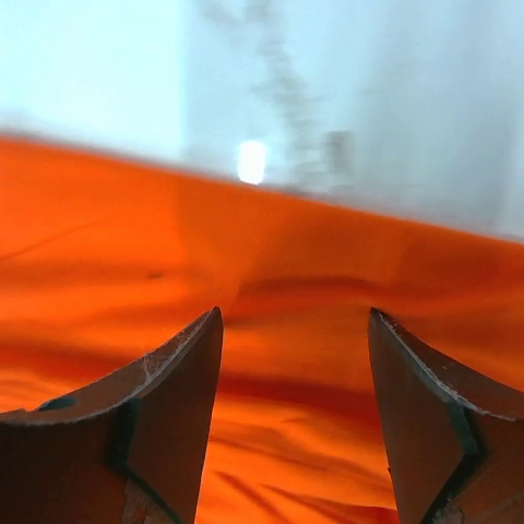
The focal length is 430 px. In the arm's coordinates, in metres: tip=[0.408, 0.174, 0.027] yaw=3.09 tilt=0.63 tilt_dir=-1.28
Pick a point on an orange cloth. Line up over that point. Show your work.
Orange cloth: at (86, 255)
Going straight down, the gripper lands at: (300, 312)
Offset right in the picture ≈ -0.088 m
Offset up in the picture ≈ 0.017 m
Picture right, in the arm's axes = (cos(yaw), sin(yaw)) = (cos(3.09), sin(3.09)) = (-0.999, 0.052)
Picture up, in the arm's axes = (-sin(yaw), cos(yaw)) = (-0.052, -0.999)
Move = offset right × picture right + offset up × picture up = -0.088 × (-0.999, 0.052) + 0.017 × (-0.052, -0.999) = (0.087, -0.022) m
Goal = tip + move = (0.408, 0.174) + (0.087, -0.022) = (0.495, 0.152) m
Length of the move = √(0.087² + (-0.022)²) = 0.090 m
Lined up before the move (within 0.02 m)? 0.090 ≥ 0.02, so no
